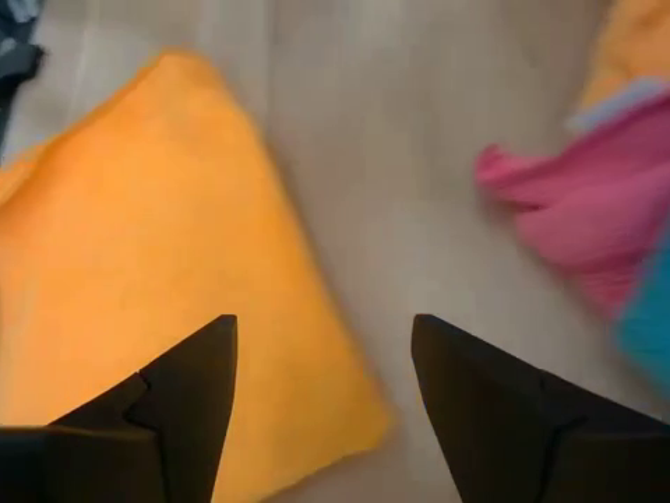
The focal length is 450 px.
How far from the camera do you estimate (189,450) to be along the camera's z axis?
67mm

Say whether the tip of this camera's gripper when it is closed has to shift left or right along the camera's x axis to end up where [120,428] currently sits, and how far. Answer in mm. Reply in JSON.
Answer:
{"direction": "left", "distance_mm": 26}

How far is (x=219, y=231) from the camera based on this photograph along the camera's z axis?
0.586ft

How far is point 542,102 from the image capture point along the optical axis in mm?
164

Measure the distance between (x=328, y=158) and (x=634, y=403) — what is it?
5.01 inches

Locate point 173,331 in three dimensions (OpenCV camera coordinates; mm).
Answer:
(-62, 31, 167)

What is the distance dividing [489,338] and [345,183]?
77mm

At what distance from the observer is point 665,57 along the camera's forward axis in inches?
4.91

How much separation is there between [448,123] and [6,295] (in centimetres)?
21.3

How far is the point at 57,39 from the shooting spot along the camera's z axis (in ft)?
0.995

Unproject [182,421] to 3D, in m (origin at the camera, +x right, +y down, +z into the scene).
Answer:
(-0.022, 0.025, 0.063)

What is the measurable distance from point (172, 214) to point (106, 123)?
7.7 centimetres

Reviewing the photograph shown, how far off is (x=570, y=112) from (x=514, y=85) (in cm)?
2.2

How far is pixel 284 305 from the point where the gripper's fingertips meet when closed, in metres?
0.054

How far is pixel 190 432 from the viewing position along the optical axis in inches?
2.64

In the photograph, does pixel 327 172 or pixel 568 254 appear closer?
pixel 568 254

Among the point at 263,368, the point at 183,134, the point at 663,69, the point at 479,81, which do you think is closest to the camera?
the point at 663,69

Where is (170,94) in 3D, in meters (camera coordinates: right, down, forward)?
(-0.080, -0.076, 0.211)

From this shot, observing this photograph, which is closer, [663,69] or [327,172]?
[663,69]

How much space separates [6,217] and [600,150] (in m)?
0.248

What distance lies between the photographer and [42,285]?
0.194 meters

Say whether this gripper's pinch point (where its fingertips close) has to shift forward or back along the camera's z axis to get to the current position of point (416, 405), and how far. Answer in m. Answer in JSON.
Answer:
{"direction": "forward", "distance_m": 0.029}

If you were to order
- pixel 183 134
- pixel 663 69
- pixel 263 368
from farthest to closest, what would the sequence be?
pixel 183 134 > pixel 263 368 > pixel 663 69

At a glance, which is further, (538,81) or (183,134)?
(183,134)

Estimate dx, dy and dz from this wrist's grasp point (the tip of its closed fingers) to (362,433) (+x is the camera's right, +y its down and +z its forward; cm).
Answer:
(0.9, 3.7, 2.9)

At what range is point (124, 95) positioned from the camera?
224mm

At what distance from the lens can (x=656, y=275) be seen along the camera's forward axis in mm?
109
